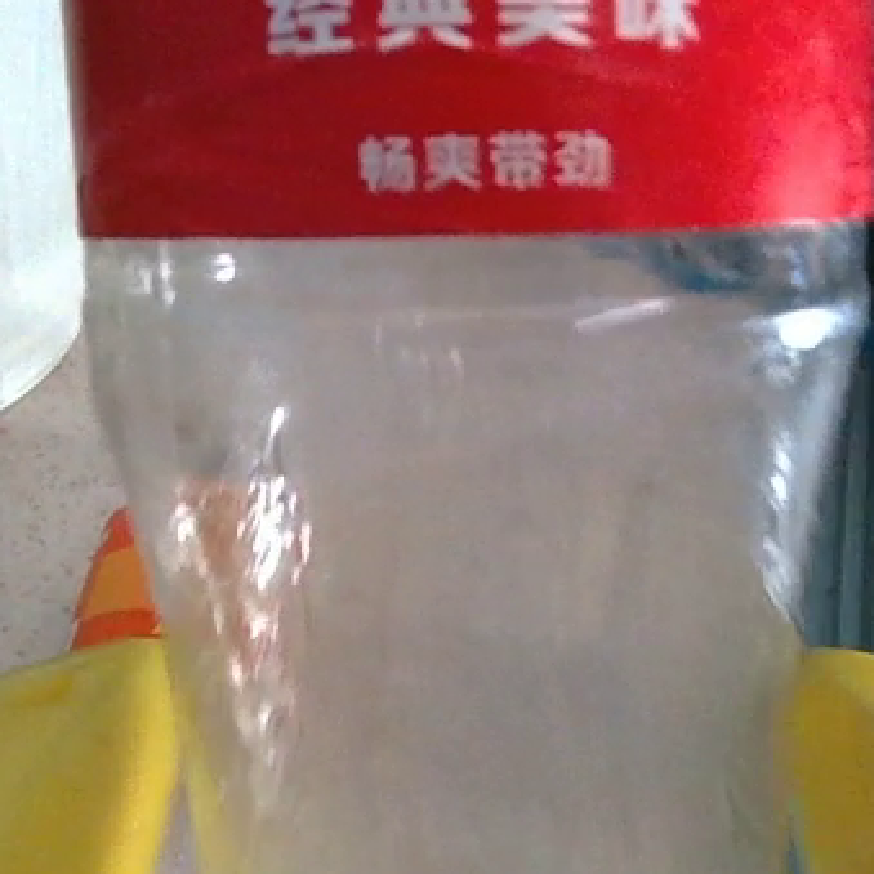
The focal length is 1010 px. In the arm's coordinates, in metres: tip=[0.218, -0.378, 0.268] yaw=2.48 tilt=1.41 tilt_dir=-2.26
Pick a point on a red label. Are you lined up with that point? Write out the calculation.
Red label: pixel (465, 52)
Where the gripper would land, going straight down: below the picture
Error right in the picture ≈ -0.012 m
Error up in the picture ≈ -0.004 m
Picture right, in the arm's axes = (cos(yaw), sin(yaw)) = (cos(2.48), sin(2.48)) = (-0.789, 0.614)
Picture up, in the arm's axes = (-sin(yaw), cos(yaw)) = (-0.614, -0.789)
Move = error right × picture right + error up × picture up = -0.012 × (-0.789, 0.614) + (-0.004) × (-0.614, -0.789) = (0.012, -0.004) m
Goal = tip + move = (0.218, -0.378) + (0.012, -0.004) = (0.230, -0.382) m
Length of the move = √(0.012² + (-0.004)²) = 0.013 m
Lined up (within 0.02 m)? 0.013 < 0.02, so yes
